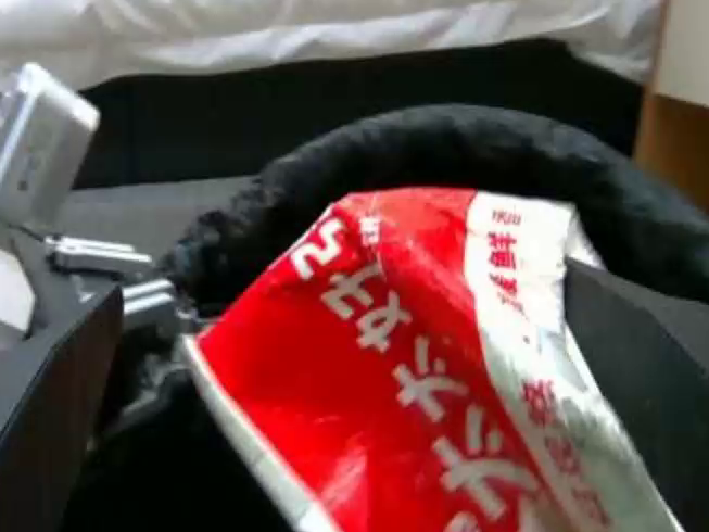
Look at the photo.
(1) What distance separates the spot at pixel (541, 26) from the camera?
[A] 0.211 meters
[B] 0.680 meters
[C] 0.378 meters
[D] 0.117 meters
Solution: [B] 0.680 meters
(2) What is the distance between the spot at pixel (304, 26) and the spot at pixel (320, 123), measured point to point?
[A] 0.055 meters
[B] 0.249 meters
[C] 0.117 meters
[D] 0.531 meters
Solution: [C] 0.117 meters
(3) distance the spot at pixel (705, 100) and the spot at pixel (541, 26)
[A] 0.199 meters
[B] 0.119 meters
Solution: [A] 0.199 meters
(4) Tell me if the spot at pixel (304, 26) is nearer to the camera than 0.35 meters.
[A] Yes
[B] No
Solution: [B] No
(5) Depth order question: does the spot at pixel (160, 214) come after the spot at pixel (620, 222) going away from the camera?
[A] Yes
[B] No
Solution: [A] Yes
